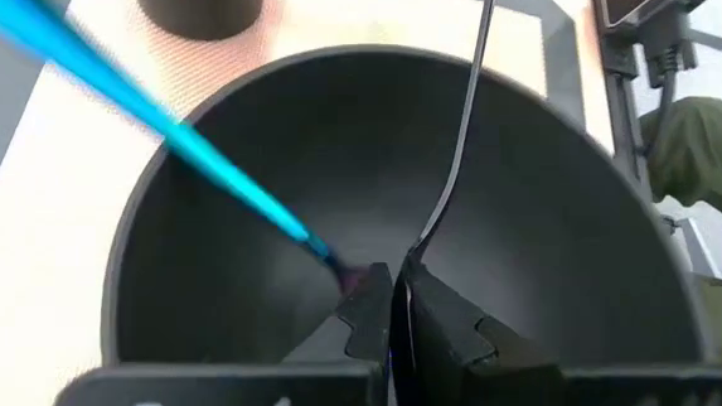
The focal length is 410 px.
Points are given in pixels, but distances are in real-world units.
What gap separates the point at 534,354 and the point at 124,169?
0.176m

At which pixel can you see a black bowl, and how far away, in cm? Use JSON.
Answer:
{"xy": [369, 159], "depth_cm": 16.5}

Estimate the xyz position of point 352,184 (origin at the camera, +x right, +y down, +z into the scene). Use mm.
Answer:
(-4, -7, 170)

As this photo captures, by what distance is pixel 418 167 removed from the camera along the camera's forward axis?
0.167 meters

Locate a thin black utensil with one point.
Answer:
(463, 124)

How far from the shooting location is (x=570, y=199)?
0.148 m

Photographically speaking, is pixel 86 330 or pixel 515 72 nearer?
pixel 86 330

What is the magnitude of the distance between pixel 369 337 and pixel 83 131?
0.570 ft

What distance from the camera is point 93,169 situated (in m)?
0.173

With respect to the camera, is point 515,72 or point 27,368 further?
point 515,72

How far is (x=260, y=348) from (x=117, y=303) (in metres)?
0.066

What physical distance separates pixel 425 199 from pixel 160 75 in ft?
0.452

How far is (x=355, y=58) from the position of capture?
13.7 cm

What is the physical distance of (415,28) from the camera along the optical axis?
9.56 inches

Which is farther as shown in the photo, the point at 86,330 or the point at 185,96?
the point at 185,96

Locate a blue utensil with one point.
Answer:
(169, 129)

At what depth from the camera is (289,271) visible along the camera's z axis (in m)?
0.167

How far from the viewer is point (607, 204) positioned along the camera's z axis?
139 mm

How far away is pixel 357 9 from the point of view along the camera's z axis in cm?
23.7

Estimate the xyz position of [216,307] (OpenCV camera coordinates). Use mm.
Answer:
(-50, 36, 138)
